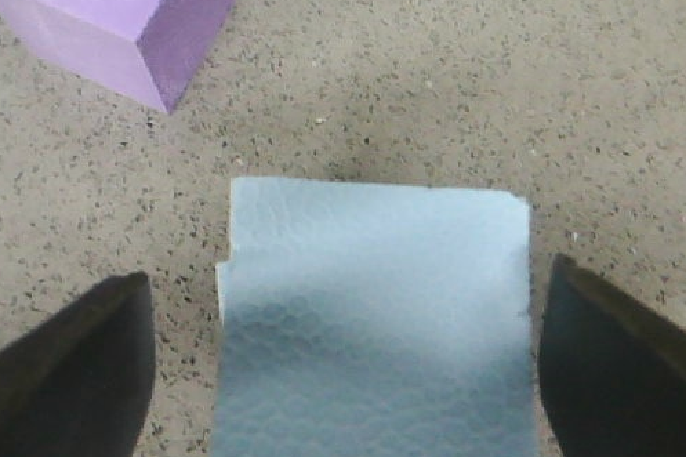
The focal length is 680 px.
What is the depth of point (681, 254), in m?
0.262
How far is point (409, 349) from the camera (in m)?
0.117
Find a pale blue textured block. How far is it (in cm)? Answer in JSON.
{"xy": [376, 390], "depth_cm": 11.4}
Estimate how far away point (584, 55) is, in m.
0.286
